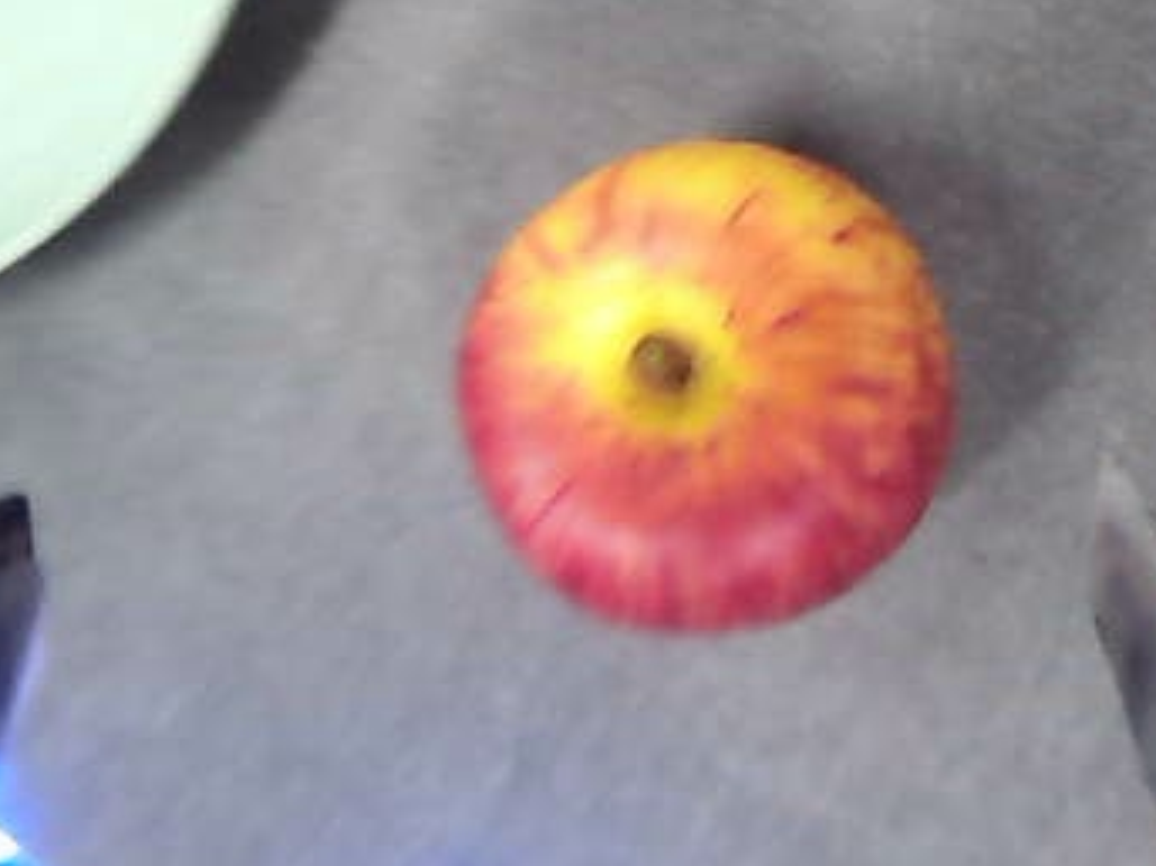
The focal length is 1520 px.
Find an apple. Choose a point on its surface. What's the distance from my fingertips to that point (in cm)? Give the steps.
Where the fingertips would meet: at (581, 541), depth ~ 13.4 cm
Apple: at (702, 355), depth ~ 20.7 cm
Ahead = object depth - fingertip depth = 20.7 - 13.4 = 7.3 cm
Right of the fingertips ~ 1.6 cm
Down from the fingertips ~ -1.1 cm
Total distance = sqrt(ahead**2 + right**2 + down**2) = sqrt(7.3**2 + 1.6**2 + (-1.1)**2) = 7.6 cm
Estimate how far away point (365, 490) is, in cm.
27.8
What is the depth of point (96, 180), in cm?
27.0
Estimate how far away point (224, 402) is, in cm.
28.5
